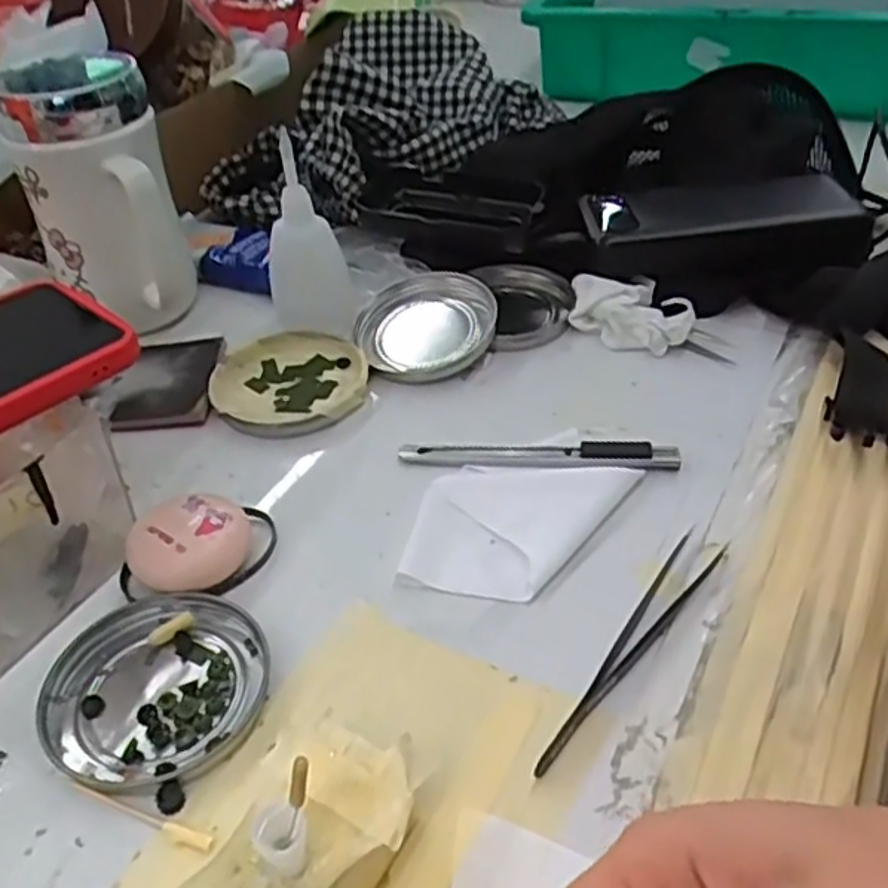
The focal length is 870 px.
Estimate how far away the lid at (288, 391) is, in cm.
45.3
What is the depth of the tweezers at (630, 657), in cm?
31.9
